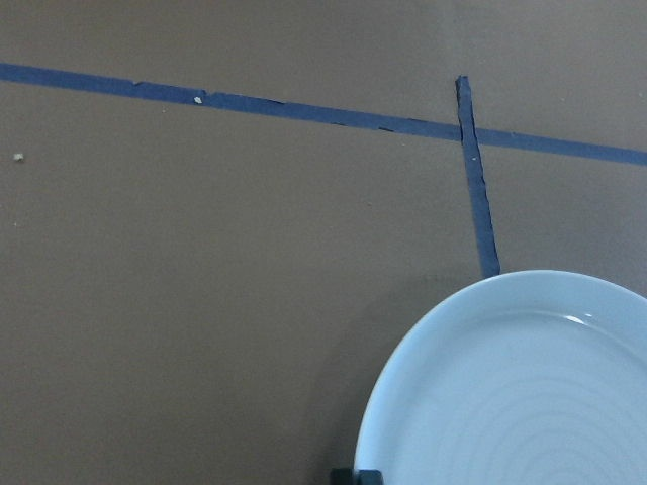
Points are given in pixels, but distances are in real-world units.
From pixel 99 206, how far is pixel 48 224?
0.066ft

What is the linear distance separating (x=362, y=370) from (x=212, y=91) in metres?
0.148

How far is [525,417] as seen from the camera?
7.61 inches

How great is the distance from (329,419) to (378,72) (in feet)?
0.590

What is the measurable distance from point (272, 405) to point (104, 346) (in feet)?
0.217

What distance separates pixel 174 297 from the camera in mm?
186

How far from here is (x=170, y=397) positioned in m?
0.172

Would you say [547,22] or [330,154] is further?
[547,22]

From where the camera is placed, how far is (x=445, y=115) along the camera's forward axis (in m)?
0.254

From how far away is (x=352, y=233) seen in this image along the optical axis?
8.42 inches

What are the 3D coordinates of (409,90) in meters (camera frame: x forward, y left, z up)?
(0.255, -0.047, 0.084)

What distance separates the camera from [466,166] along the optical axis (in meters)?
0.243

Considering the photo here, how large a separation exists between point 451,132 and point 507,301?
99 millimetres

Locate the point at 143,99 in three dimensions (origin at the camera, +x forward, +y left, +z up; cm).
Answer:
(21.7, 8.4, 6.8)

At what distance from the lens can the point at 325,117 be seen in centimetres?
23.5

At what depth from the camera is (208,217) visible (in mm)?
202

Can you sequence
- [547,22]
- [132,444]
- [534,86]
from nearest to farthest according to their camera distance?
[132,444]
[534,86]
[547,22]

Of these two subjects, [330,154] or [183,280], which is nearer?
[183,280]

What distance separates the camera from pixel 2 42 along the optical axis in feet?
0.701

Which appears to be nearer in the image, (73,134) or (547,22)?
(73,134)

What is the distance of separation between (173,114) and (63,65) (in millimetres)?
55

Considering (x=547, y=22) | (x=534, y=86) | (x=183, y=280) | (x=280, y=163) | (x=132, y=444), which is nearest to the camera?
(x=132, y=444)

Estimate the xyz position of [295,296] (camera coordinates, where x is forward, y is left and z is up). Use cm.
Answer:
(19.7, 1.2, -2.1)
